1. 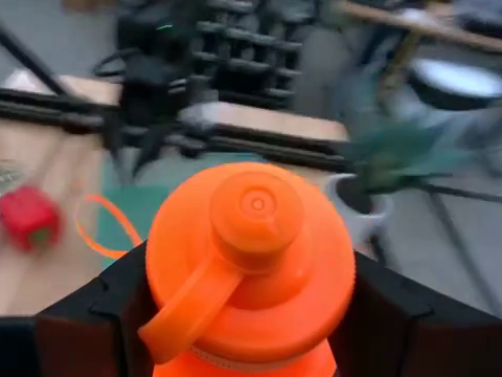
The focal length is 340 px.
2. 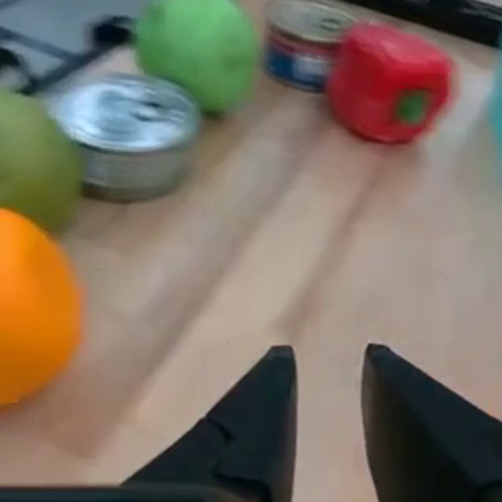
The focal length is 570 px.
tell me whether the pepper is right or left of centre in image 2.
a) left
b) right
b
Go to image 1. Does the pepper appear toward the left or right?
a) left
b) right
a
